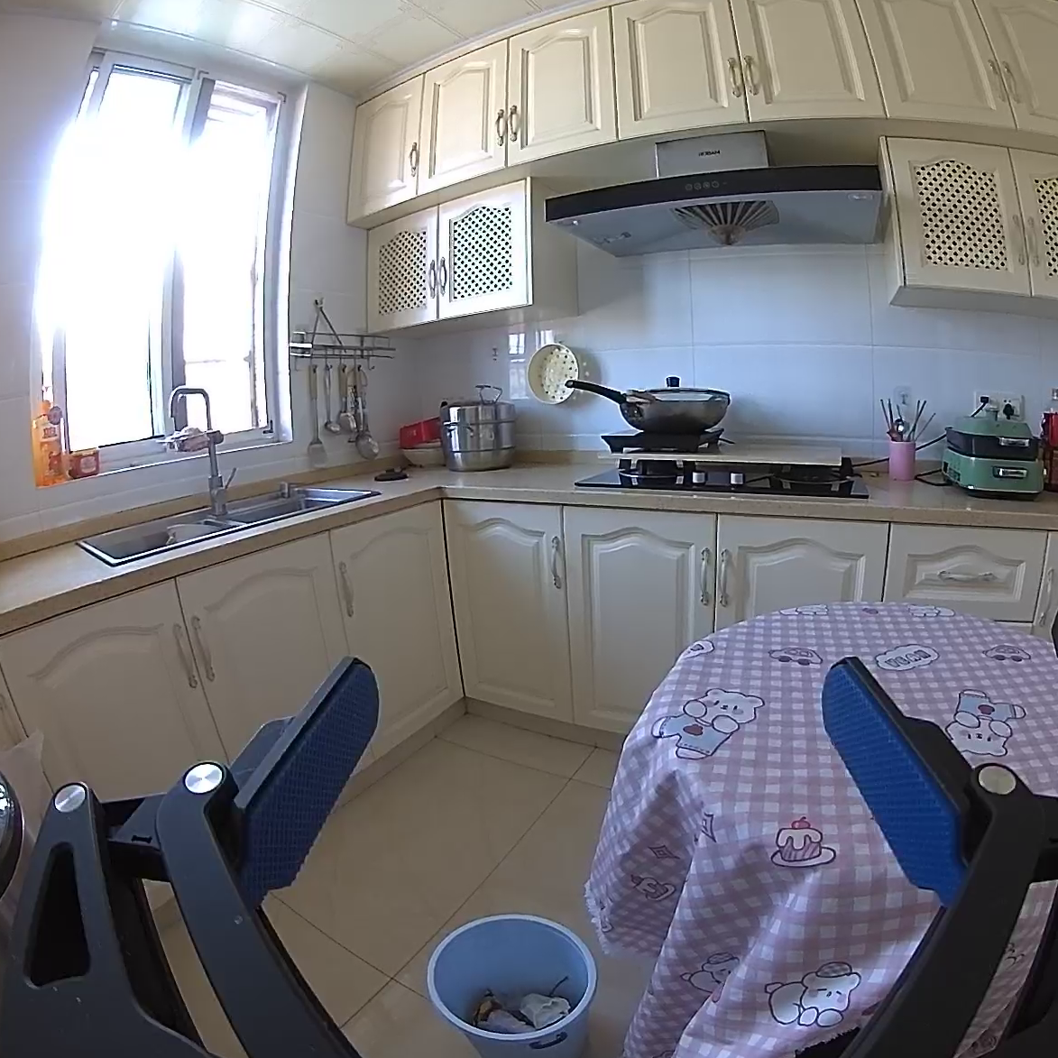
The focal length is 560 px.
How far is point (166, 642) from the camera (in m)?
0.82
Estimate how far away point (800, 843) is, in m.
0.35
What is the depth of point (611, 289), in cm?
189.6
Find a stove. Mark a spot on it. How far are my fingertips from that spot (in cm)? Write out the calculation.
Where the fingertips would meet: pixel (598, 651), depth: about 13.1 cm
Stove: pixel (727, 478), depth: about 140.1 cm
Forward = object depth - fingertip depth = 140.1 - 13.1 = 127.0 cm
Right of the fingertips: about 32.8 cm
Down from the fingertips: about -10.4 cm
Straight-line distance = sqrt(forward^2 + right^2 + down^2) = sqrt(127.0^2 + 32.8^2 + (-10.4)^2) = 131.6 cm
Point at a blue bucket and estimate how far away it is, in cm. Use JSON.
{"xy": [507, 954], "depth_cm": 69.8}
